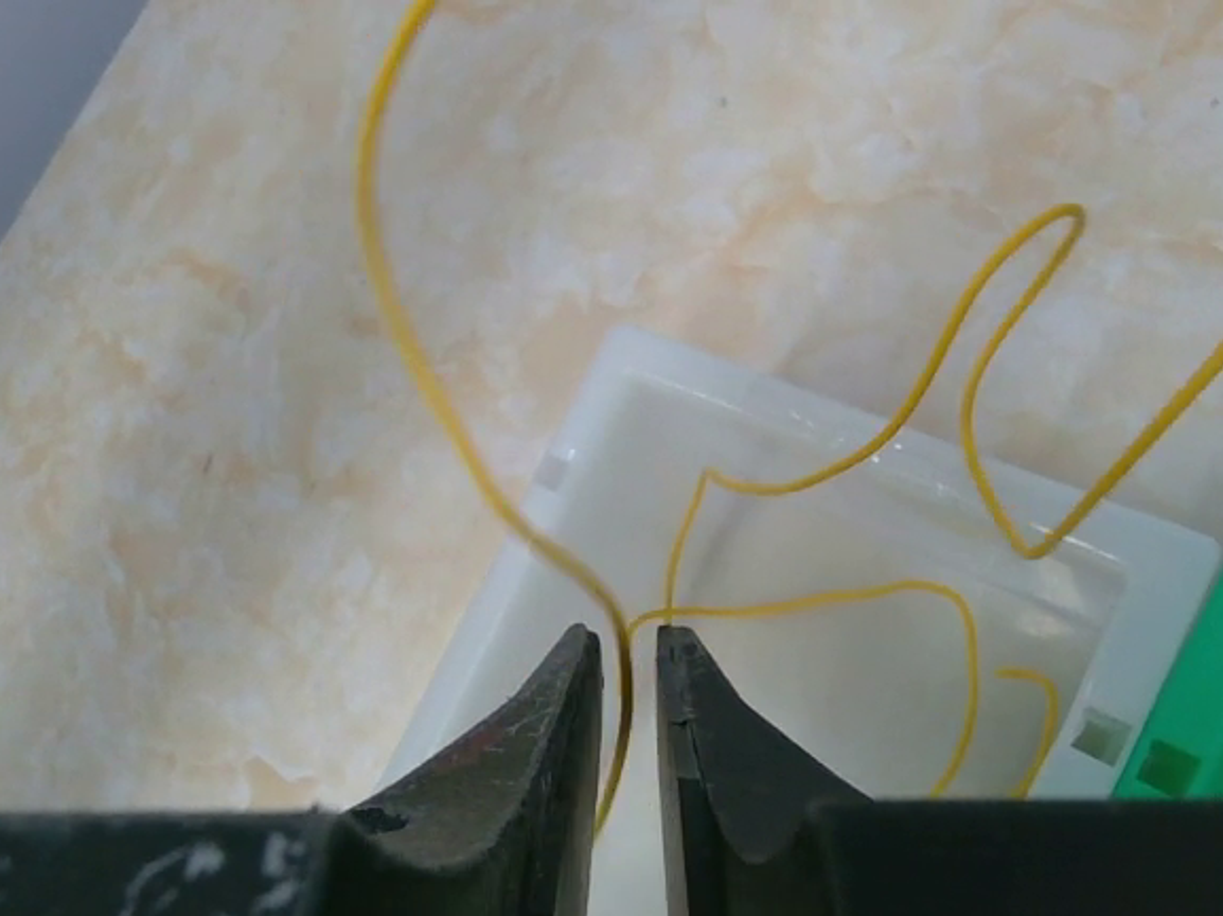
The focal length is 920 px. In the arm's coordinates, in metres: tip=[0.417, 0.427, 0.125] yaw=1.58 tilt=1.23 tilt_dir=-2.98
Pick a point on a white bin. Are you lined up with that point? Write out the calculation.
White bin: at (1156, 554)
Where the gripper would land if it went straight down: (793, 709)
Error right in the picture: about 0.079 m
Error up in the picture: about 0.012 m
Picture right, in the arm's axes = (cos(yaw), sin(yaw)) = (cos(1.58), sin(1.58)) = (-0.009, 1.000)
Picture up, in the arm's axes = (-sin(yaw), cos(yaw)) = (-1.000, -0.009)
Move = error right * picture right + error up * picture up = 0.079 * (-0.009, 1.000) + 0.012 * (-1.000, -0.009) = (-0.013, 0.079) m
Target = tip + move = (0.417, 0.427) + (-0.013, 0.079) = (0.404, 0.506) m
Length of the move = sqrt((-0.013)^2 + 0.079^2) = 0.080 m
Lined up (within 0.02 m)? 0.080 >= 0.02, so no
